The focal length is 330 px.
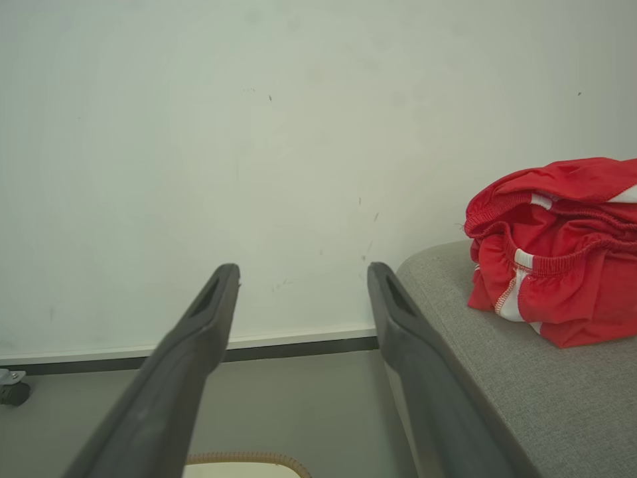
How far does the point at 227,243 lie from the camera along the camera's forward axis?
672 mm

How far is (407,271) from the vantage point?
0.51m

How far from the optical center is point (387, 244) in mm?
671

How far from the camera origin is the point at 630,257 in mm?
272

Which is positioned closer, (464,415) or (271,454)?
(464,415)

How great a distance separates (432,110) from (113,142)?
58.1 cm

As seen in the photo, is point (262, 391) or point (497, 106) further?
point (262, 391)

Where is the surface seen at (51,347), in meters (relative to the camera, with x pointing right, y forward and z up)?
(-0.672, 0.767, -0.271)

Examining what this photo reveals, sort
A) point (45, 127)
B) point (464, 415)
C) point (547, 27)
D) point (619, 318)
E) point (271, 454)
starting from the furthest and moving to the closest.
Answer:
point (45, 127), point (547, 27), point (271, 454), point (619, 318), point (464, 415)

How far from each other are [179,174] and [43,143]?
0.26 m

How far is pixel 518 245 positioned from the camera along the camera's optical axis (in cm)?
32.5

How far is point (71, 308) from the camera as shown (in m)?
0.73

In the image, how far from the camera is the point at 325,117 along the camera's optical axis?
0.59 meters

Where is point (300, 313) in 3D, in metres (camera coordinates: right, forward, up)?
(-0.039, 0.731, -0.169)

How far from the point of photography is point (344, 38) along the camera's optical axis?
1.783 feet

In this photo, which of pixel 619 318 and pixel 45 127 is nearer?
pixel 619 318

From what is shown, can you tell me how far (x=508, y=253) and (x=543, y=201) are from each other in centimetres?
6.0

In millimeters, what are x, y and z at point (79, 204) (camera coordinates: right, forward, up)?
(-482, 643, 70)

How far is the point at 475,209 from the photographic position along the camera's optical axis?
1.212 feet

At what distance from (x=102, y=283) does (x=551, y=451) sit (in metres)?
0.82

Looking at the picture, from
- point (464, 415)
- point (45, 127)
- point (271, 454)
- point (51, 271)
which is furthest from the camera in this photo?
point (51, 271)

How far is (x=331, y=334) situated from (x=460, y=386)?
2.304ft

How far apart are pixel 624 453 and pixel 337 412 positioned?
501mm
